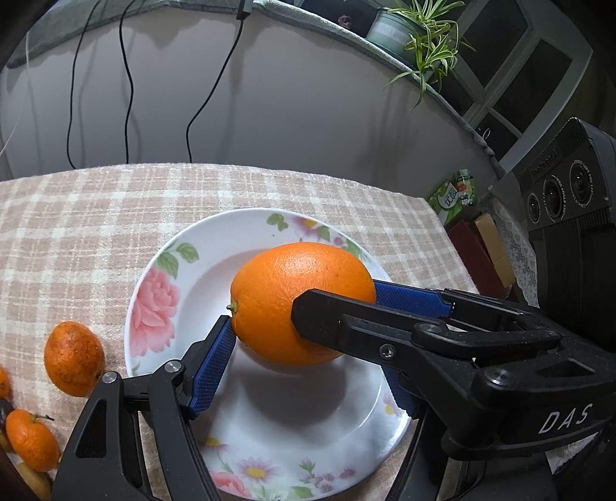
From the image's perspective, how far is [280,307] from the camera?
90mm

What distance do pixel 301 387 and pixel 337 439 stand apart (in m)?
0.04

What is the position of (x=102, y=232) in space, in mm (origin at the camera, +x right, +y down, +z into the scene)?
(-148, -17, 127)

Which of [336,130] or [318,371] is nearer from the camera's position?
[318,371]

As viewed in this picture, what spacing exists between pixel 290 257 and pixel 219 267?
59 millimetres

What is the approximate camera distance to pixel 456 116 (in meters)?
0.43

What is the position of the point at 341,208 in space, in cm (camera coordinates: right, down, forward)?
(4.3, -5.3, 25.9)

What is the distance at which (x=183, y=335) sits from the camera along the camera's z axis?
10.7 centimetres

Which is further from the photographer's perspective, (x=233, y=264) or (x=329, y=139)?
(x=329, y=139)

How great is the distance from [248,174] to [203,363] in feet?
0.65

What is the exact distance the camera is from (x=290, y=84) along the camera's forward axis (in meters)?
0.31

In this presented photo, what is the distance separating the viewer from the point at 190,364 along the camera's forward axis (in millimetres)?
72

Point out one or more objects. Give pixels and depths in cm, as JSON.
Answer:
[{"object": "orange", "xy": [300, 285], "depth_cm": 9.2}, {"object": "floral plate", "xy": [161, 339], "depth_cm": 9.5}]

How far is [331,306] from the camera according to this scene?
0.08 metres

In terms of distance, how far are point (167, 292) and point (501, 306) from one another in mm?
177

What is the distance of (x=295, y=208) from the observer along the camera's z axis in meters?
0.23

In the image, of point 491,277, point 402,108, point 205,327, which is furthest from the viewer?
point 491,277

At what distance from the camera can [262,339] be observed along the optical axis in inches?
3.61
